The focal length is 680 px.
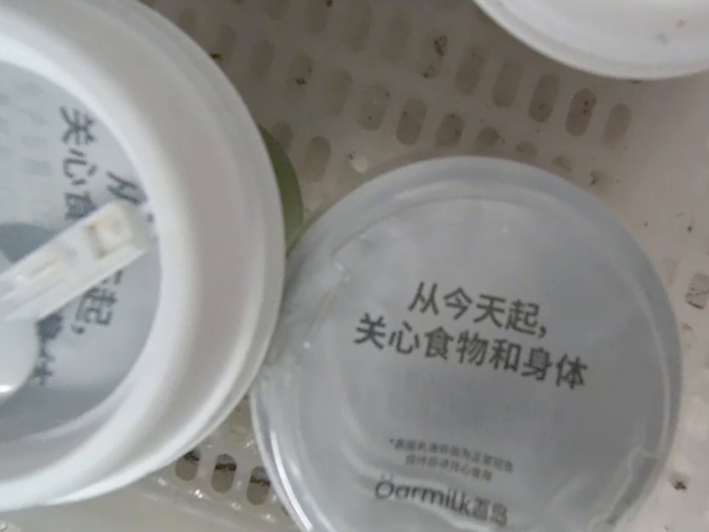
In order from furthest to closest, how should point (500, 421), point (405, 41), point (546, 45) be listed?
point (405, 41) > point (500, 421) > point (546, 45)

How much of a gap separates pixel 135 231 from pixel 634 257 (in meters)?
0.075

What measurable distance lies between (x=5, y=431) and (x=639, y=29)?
3.95 inches

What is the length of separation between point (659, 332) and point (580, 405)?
1.8 cm

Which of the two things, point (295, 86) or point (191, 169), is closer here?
point (191, 169)

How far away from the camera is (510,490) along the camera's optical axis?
0.108m

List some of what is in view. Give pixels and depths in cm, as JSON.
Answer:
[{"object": "flat-lidded yogurt cup", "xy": [466, 381], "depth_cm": 10.8}]

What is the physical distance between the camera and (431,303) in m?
0.109

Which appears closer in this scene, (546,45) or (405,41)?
(546,45)

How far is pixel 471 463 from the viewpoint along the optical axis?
109 millimetres

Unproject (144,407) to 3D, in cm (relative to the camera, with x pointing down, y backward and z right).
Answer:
(1.7, -9.5, -2.6)

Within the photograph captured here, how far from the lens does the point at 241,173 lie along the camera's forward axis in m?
0.099

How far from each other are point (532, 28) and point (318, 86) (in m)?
0.091

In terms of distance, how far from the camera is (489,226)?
0.347 ft

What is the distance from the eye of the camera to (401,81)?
0.544 feet

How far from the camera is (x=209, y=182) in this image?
96 mm

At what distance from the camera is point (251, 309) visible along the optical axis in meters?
0.101

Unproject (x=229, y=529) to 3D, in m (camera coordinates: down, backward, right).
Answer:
(0.064, -0.190, -0.030)
